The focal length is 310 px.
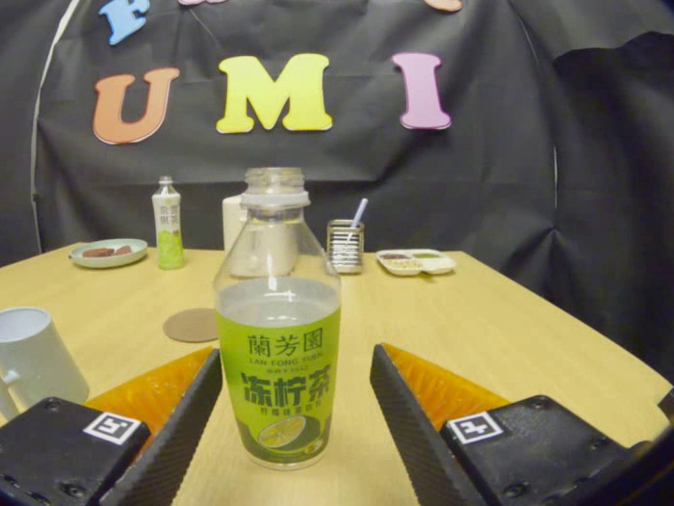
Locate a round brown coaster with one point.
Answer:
[193,326]

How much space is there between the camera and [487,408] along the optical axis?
0.297ft

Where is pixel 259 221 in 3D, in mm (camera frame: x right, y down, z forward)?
(-34, -16, 133)

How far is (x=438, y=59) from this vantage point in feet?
2.319

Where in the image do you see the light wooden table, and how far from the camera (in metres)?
(504,335), 0.335 metres

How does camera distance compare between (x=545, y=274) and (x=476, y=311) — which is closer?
(x=476, y=311)

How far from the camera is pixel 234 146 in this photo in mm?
766

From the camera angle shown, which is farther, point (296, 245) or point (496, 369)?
point (496, 369)

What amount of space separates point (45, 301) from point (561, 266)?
1.279 metres

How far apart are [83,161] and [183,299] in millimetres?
792

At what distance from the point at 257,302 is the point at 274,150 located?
0.747m

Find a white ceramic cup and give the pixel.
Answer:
(31, 359)

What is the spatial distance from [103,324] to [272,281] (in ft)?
1.142

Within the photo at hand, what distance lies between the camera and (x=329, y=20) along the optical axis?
2.226 feet

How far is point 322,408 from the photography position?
5.64 inches

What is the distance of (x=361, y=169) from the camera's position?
31.34 inches

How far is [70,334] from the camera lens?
0.874 ft

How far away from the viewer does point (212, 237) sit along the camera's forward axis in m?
0.824

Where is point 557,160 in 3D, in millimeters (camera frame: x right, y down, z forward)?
(721, -309, 759)

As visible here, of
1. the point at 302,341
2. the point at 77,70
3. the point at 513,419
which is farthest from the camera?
the point at 77,70
